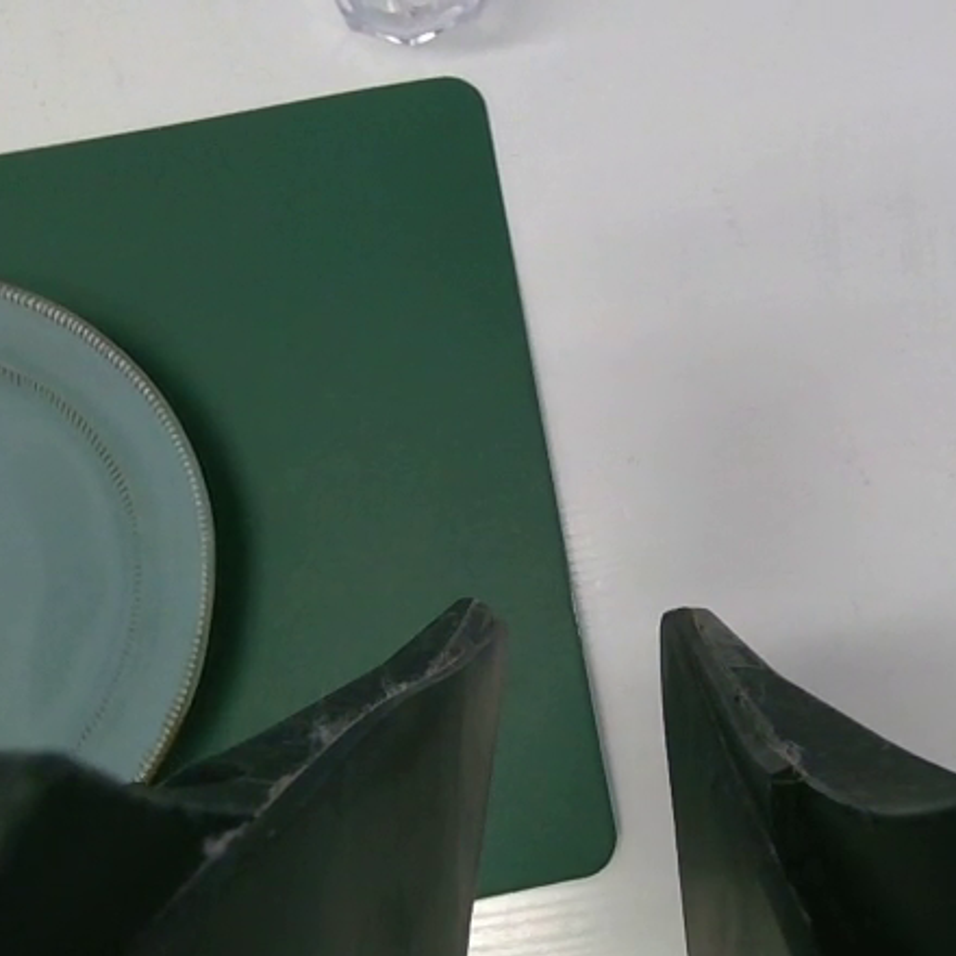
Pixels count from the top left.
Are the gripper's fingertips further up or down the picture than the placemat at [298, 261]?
Down.

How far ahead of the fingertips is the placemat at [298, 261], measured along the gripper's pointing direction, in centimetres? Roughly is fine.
19 centimetres.

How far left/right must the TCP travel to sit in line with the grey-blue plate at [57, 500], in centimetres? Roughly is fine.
Left by 18 centimetres.

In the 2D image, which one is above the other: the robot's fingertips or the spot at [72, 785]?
The robot's fingertips.

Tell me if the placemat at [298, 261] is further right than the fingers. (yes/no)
No.

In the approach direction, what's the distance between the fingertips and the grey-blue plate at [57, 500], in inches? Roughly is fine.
4 inches.

